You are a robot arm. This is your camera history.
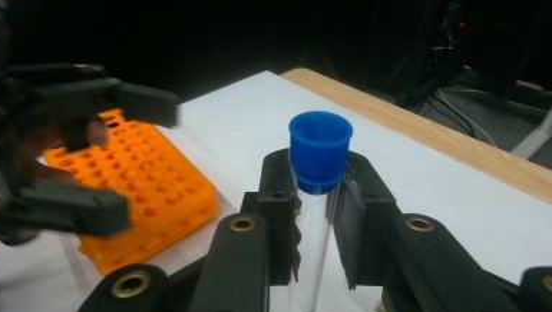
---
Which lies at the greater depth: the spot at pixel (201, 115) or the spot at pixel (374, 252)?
the spot at pixel (201, 115)

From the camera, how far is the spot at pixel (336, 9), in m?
1.490 m

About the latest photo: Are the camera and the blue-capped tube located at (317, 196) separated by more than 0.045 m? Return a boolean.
true

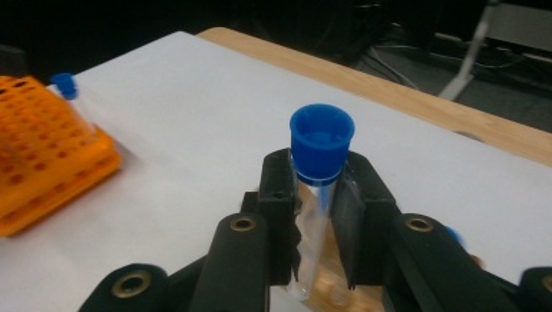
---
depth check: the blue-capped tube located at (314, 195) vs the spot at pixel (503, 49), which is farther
the spot at pixel (503, 49)

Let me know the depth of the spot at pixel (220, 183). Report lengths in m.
0.332 m

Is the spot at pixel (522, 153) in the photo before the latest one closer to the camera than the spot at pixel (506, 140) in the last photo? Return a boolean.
false

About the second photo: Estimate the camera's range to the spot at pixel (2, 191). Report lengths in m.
0.270 m

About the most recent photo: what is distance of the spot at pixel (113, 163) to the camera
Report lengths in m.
0.332 m

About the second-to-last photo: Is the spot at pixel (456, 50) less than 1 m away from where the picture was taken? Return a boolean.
false

